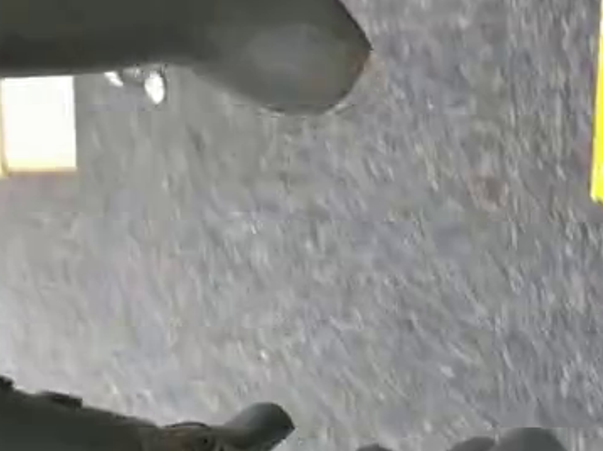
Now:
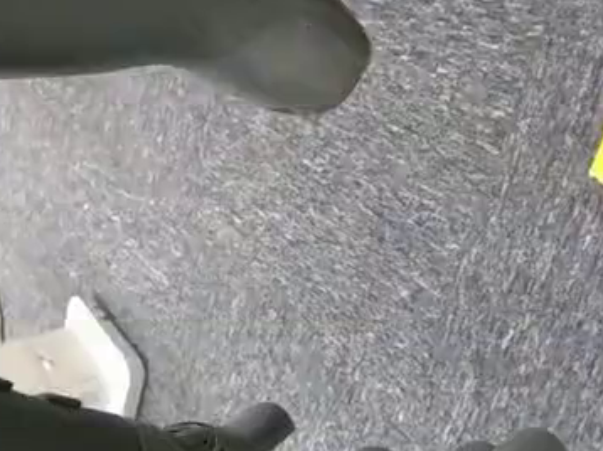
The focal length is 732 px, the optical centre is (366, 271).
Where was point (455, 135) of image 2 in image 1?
[451, 204]
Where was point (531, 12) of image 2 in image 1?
[486, 69]
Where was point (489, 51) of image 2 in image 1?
[458, 117]
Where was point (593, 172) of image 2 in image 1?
[595, 194]
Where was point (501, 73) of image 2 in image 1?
[476, 133]
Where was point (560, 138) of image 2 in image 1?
[552, 174]
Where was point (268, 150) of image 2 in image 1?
[275, 277]
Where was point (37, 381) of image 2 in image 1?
out of view
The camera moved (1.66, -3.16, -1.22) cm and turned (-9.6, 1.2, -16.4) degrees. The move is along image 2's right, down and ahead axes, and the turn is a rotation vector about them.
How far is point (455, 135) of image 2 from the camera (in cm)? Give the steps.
In image 1: (451, 204)
Lens distortion: small
With the camera's turn undone = (451, 204) rotated by (9.6, -1.2, 16.4) degrees = (471, 105)
Disparity in y = 105 - 135 = -30 px
Pixels from centre = 105 - 271 = -166 px
Depth = (focal length × move down - pixels from centre × move ahead) / disparity = (732 × (-3.16) - (-166) × (-1.22)) / (-30) = (-2313.12 - 202.52) / (-30) = -2515.64 / (-30) = 83.9 cm
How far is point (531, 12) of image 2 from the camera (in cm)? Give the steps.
In image 1: (486, 69)
Lens distortion: small
With the camera's turn undone = (486, 69) rotated by (9.6, -1.2, 16.4) degrees = (550, -24)
Disparity in y = -24 - 12 = -36 px
Pixels from centre = -24 - 271 = -295 px
Depth = (focal length × move down - pixels from centre × move ahead) / disparity = (732 × (-3.16) - (-295) × (-1.22)) / (-36) = (-2313.12 - 359.9) / (-36) = -2673.02 / (-36) = 74.3 cm
